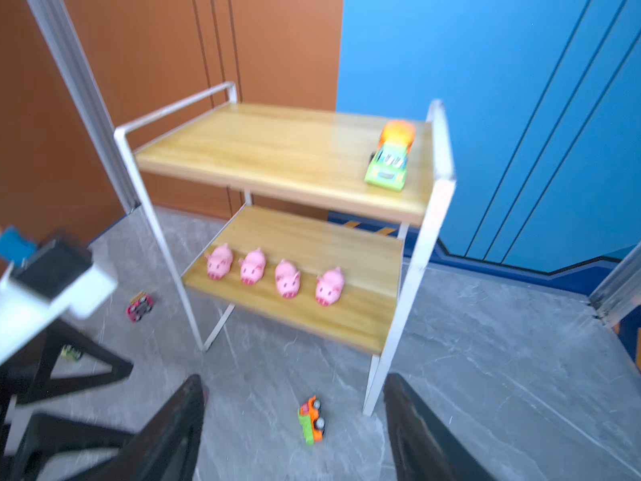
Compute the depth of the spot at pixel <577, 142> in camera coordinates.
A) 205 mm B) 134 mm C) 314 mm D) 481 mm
D
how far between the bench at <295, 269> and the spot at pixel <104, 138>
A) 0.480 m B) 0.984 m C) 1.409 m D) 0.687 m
D
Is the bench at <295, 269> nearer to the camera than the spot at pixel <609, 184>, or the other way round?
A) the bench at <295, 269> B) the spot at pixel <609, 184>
A
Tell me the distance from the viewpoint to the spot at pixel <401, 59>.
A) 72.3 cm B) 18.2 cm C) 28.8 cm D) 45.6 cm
D
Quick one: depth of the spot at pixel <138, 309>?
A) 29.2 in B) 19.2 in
B
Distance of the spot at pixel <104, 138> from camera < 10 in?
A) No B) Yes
A
